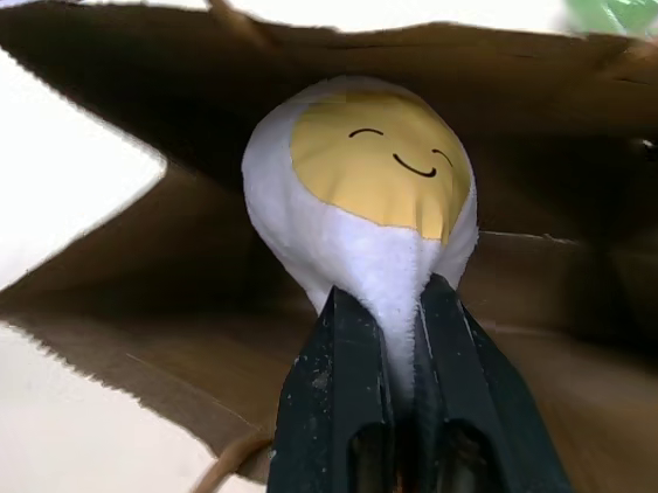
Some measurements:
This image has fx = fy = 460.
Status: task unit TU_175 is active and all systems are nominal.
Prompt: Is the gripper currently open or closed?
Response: The gripper is closed, with fabric pinched between its jaws.

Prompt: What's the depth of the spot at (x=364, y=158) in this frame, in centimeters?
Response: 8.6

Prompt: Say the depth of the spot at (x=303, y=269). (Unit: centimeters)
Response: 9.1

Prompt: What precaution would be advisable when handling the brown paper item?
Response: It should be handled gently, without pulling sharply on its edges, so that the paper does not tear.

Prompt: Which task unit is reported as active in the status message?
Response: TU_175

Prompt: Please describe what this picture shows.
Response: A dark gripper holds a white and yellow plush toy resembling an egg with a smiling face, in front of the opening of a brown paper bag.

